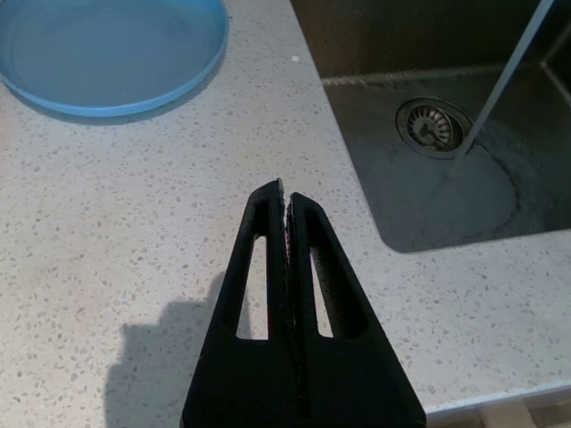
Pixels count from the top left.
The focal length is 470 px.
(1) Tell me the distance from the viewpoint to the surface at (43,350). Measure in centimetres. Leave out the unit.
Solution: 25
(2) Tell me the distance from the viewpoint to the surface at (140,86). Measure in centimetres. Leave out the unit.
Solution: 36
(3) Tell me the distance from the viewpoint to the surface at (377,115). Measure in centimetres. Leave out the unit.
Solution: 70
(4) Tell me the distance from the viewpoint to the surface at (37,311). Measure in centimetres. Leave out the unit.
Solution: 26
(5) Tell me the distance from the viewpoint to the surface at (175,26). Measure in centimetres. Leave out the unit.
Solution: 41
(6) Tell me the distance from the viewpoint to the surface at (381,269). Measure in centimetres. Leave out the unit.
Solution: 31
